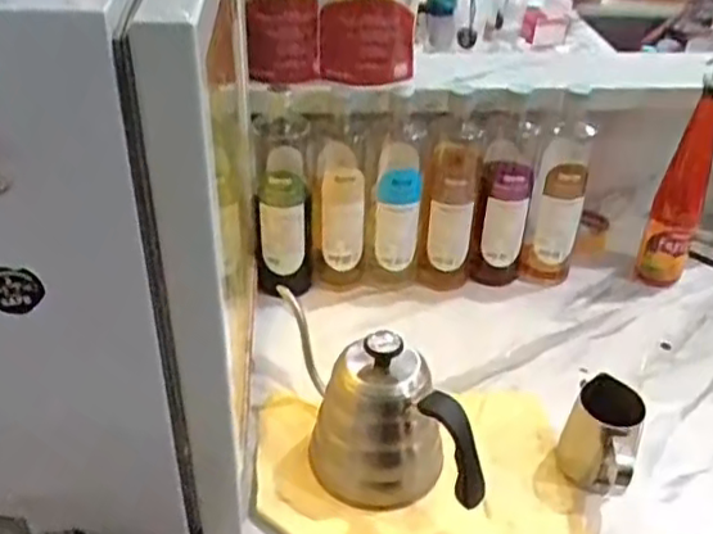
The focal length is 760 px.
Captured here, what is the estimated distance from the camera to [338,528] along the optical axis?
2.280 feet

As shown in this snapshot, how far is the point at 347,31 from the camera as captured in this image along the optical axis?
899 millimetres

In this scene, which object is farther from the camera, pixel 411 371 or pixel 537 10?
pixel 537 10

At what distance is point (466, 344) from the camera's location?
951mm

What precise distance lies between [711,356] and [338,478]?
0.48m

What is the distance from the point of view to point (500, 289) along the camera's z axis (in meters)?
0.98

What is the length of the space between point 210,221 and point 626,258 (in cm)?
75.7

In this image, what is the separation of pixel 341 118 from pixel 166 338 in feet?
1.44

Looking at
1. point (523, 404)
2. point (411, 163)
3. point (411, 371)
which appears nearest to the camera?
point (411, 371)

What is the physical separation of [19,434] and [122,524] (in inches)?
4.53

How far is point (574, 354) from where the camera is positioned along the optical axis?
2.934 feet

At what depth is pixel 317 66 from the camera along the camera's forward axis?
0.91 m

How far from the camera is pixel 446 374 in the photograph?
92.8cm

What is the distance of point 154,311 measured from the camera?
1.696 ft

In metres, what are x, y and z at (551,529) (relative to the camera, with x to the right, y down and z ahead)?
(0.179, 0.241, 0.698)

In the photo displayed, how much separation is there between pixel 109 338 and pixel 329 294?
446 millimetres

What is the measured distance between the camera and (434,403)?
646mm

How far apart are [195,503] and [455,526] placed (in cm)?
23.5

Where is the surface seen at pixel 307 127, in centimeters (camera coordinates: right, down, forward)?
(-5.4, -15.6, 85.1)

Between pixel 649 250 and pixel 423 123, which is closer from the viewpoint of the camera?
pixel 423 123

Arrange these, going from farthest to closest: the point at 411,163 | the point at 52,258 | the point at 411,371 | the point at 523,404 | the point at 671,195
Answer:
the point at 671,195 → the point at 411,163 → the point at 523,404 → the point at 411,371 → the point at 52,258

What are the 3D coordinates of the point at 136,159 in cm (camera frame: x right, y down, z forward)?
(-13.0, -6.4, 45.3)

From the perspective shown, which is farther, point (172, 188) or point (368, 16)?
point (368, 16)
